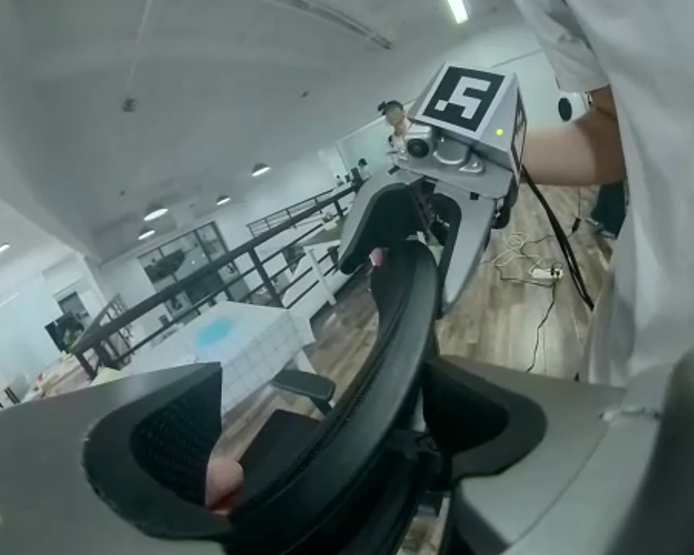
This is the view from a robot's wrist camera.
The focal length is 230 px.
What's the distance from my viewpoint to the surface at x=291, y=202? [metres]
5.881 m

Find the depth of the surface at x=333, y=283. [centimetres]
262.2 cm

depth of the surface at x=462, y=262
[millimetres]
145 mm

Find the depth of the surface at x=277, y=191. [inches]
227.7 in

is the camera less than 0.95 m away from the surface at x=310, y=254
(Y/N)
N

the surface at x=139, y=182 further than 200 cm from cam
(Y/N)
Y

